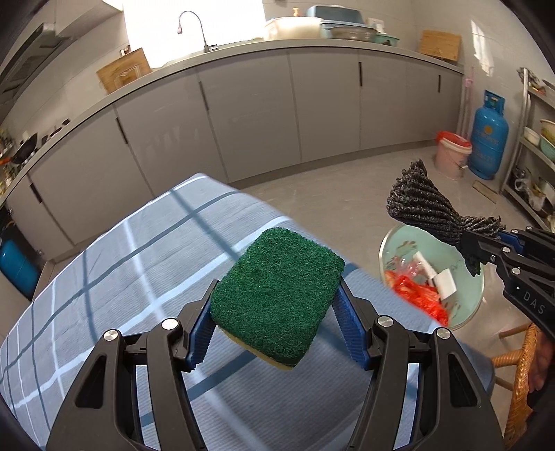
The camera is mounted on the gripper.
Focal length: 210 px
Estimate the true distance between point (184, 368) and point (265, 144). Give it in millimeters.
1108 millimeters.
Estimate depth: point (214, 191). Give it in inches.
13.3 inches.
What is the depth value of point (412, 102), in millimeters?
1050 millimeters.
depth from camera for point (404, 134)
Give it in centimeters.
122.3 centimeters.
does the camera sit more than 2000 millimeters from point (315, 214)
No.
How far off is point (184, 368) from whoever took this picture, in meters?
0.061 meters.
